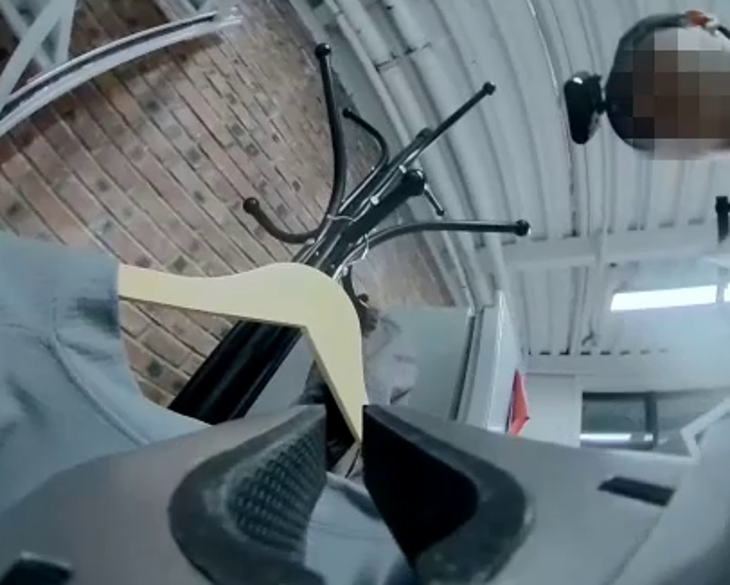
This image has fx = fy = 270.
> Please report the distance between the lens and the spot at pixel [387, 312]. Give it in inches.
24.0 in.
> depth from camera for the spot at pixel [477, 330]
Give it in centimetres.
Approximately 47.4 cm.
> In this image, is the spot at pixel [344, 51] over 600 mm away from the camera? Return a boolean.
True
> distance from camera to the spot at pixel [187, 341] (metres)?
Maybe 0.587 m.
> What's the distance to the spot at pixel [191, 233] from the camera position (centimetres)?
I'd estimate 59.5 cm.
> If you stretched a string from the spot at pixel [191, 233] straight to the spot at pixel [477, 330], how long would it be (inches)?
Roughly 26.8 in.
